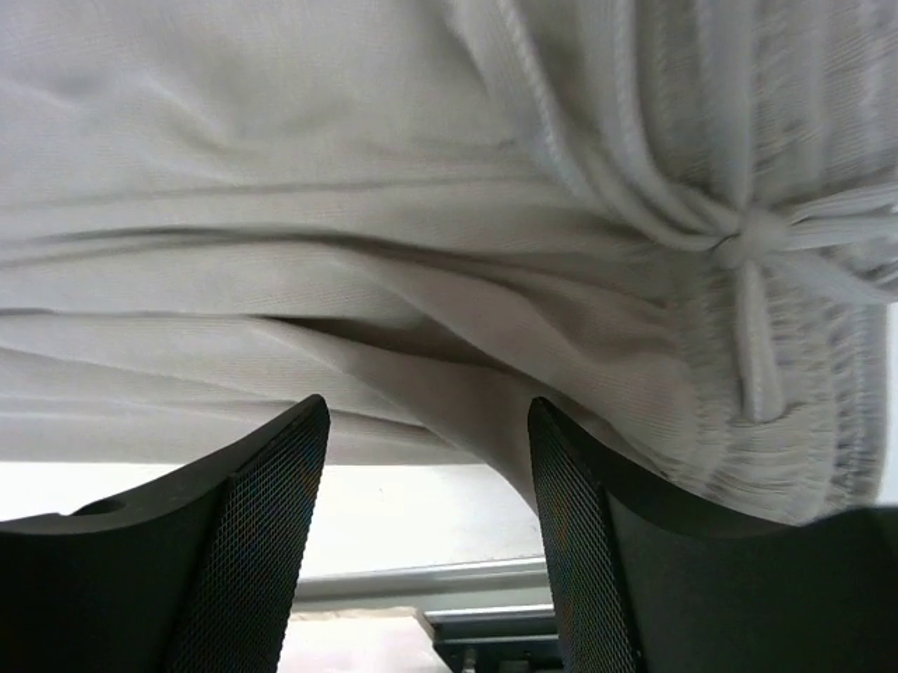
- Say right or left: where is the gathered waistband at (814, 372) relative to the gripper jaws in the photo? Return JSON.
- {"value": "right"}
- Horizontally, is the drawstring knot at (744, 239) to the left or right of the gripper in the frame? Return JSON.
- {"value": "right"}
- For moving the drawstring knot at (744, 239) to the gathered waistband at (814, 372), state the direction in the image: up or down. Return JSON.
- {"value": "down"}
